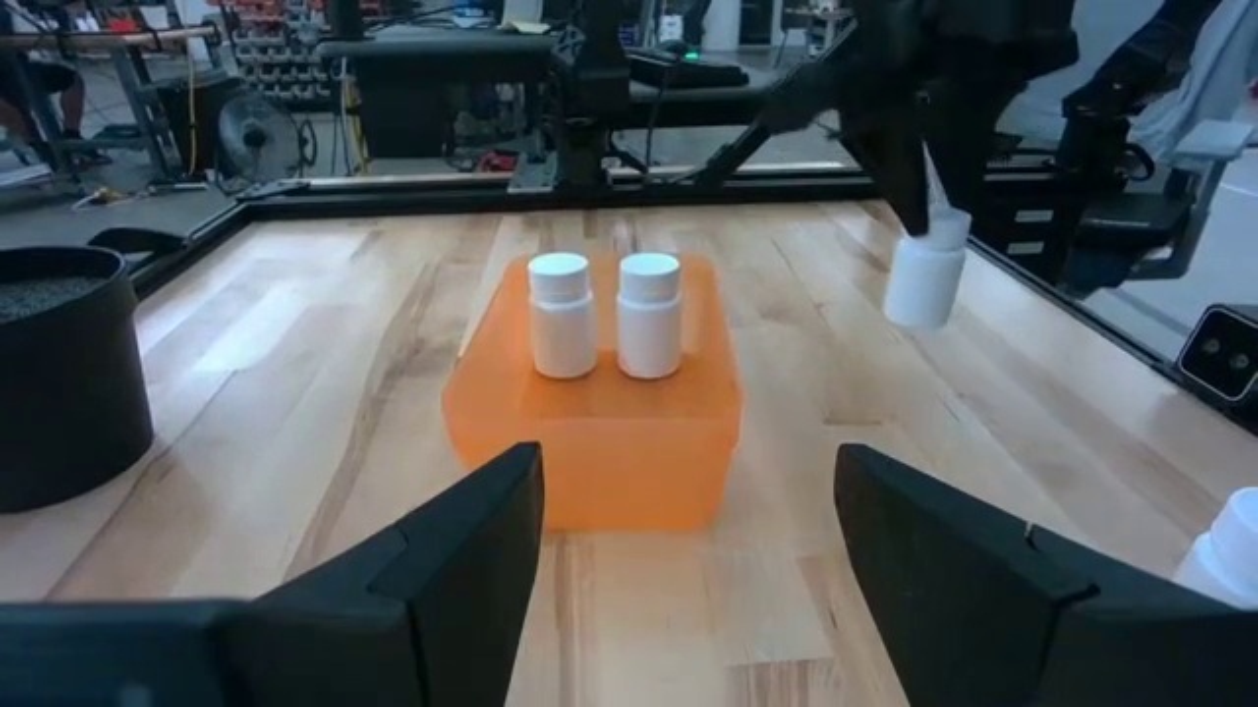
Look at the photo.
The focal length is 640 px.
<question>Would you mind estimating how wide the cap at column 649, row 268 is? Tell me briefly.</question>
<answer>35 millimetres</answer>
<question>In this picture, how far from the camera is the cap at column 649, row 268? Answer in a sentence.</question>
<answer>The cap at column 649, row 268 sits about 375 millimetres away.</answer>
